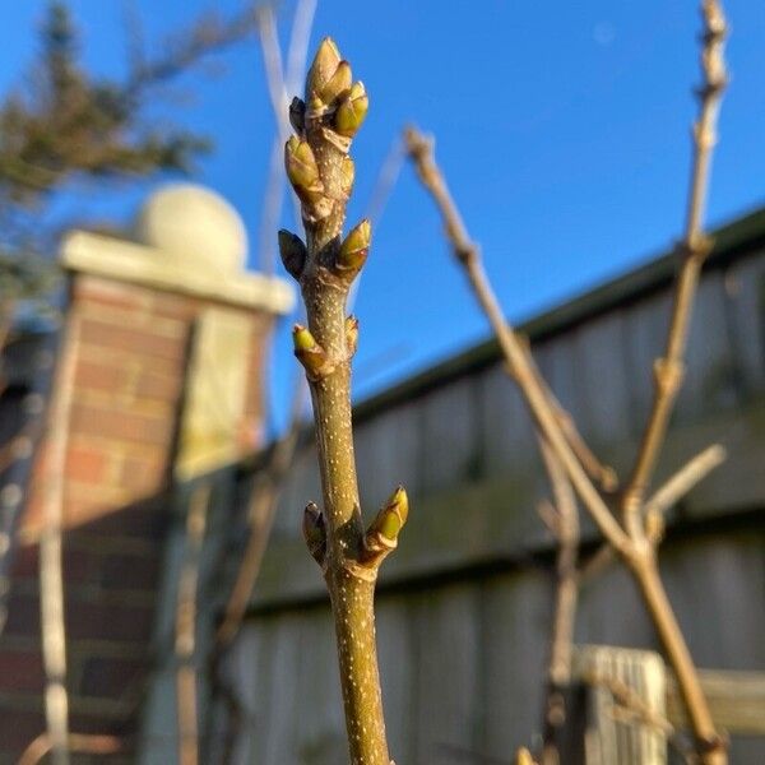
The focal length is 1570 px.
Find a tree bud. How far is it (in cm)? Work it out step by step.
Position in the image: (315, 532)
Opposite edges: (310, 502), (320, 565)
Apparent size = sqrt((320 - 310)**2 + (565 - 502)**2) = 64 px
Actual size ~ 1.0 cm
Depth = focal length * actual size / apparent size = 1570 * 1.0 / 64 = 24.5 cm
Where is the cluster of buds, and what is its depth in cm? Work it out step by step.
Position in the image: (325, 161)
Opposite edges: (323, 263), (328, 38)
Apparent size = sqrt((328 - 323)**2 + (263 - 38)**2) = 225 px
Actual size ~ 3.6 cm
Depth = focal length * actual size / apparent size = 1570 * 3.6 / 225 = 25.1 cm
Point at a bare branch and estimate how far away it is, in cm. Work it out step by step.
Position in the image: (55, 547)
Opposite edges: (51, 757), (74, 310)
Apparent size = sqrt((74 - 51)**2 + (757 - 310)**2) = 448 px
Actual size ~ 20.7 cm
Depth = focal length * actual size / apparent size = 1570 * 20.7 / 448 = 72.5 cm
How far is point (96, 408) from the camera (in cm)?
82.0
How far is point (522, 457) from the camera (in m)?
0.597
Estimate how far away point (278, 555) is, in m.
0.749
